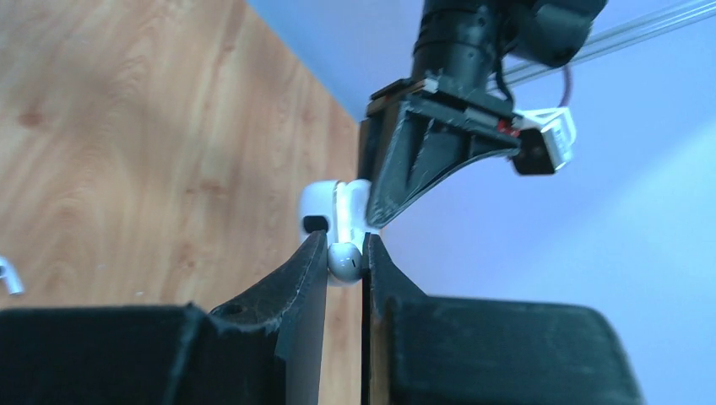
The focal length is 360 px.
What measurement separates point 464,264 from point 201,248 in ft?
1.511

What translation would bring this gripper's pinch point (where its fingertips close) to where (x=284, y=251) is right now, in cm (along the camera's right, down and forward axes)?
(-9.0, 5.1, 34.7)

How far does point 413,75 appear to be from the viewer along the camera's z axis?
0.858 ft

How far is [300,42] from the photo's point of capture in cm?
70.0

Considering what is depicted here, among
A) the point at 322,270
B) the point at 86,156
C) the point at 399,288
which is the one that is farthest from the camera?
the point at 86,156

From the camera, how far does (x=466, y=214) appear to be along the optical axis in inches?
27.46

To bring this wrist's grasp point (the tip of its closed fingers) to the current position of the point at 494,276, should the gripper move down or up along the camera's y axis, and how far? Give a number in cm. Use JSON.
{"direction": "down", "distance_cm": 11.3}

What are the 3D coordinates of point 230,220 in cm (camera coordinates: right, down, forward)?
(-14.6, 2.4, 42.6)

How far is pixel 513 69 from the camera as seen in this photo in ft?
2.444

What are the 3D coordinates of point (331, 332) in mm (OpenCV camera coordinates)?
(-34, 197, 542)

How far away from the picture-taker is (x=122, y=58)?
356 mm

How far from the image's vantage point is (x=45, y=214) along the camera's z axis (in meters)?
0.272

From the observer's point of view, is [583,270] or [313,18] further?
[313,18]

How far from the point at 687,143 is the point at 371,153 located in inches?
22.87

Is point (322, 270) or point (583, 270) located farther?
point (583, 270)

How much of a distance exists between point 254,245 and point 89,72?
24.2cm

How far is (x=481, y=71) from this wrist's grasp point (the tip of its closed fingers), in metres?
0.174

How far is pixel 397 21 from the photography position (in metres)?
0.665

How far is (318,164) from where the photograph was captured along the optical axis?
622 millimetres

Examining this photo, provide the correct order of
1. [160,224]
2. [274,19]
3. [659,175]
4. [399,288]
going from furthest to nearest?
[274,19]
[659,175]
[160,224]
[399,288]

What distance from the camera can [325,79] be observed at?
0.783 meters

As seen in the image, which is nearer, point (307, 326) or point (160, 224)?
point (307, 326)

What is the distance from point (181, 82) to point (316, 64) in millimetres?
385

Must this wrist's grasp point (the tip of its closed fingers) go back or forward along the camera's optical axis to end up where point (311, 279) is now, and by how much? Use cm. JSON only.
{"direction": "back", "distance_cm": 5.2}

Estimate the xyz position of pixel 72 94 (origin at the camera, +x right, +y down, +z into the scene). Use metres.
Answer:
(-0.243, -0.092, 0.309)

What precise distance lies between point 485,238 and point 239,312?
0.645 meters

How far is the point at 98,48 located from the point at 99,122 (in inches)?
2.98
